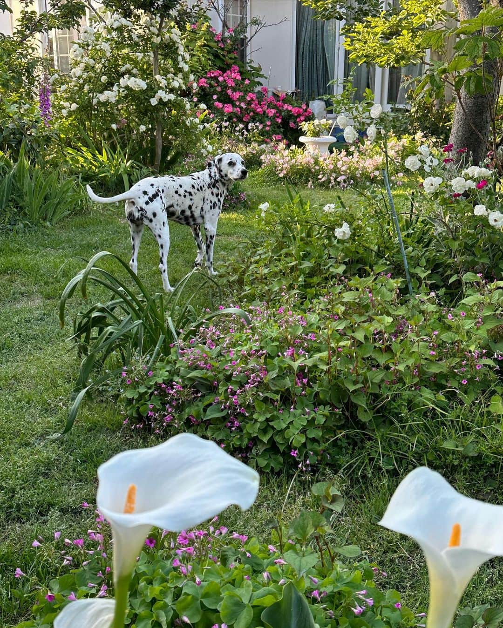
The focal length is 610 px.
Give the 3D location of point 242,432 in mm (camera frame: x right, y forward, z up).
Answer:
(-42, 2842, -550)

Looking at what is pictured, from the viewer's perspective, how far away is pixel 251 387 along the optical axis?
9.12ft

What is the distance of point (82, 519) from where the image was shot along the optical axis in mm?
2354

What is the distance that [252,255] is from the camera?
4.78 meters

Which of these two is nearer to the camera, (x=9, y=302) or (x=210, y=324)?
(x=210, y=324)

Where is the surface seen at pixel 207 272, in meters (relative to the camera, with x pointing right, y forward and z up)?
(-0.35, 4.88, 0.33)

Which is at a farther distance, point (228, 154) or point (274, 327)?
point (228, 154)

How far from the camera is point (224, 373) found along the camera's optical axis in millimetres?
2930

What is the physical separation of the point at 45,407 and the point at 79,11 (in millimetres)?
7371

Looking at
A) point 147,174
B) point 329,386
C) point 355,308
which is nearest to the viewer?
point 329,386

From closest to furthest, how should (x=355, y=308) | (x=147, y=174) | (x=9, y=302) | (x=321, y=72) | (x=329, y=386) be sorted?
(x=329, y=386) → (x=355, y=308) → (x=9, y=302) → (x=147, y=174) → (x=321, y=72)

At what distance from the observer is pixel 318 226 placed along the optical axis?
4496 mm

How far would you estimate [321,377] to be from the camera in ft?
9.43

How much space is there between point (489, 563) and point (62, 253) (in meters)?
4.64

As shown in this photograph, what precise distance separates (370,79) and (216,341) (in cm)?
1236

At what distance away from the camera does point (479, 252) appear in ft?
12.5

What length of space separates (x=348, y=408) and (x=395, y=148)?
7861 millimetres

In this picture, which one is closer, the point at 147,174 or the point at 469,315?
the point at 469,315

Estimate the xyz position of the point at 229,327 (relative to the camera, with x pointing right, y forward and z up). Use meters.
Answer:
(-0.13, 3.48, -0.08)

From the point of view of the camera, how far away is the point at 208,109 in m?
11.5

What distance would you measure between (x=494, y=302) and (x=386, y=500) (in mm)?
1224

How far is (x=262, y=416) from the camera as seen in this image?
2721 millimetres

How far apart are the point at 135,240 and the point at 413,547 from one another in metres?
3.39
